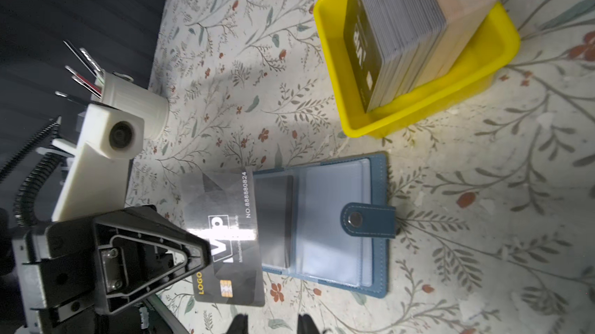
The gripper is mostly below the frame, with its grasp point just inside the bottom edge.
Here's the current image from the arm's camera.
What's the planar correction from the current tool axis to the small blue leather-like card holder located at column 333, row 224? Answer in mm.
49 millimetres to the right, 22 millimetres down

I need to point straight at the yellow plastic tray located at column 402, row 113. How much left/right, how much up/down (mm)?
79 millimetres to the right, 65 millimetres up

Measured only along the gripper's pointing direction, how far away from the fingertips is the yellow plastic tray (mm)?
Roughly 91 millimetres

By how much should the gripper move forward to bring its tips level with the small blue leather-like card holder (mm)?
Roughly 106 millimetres

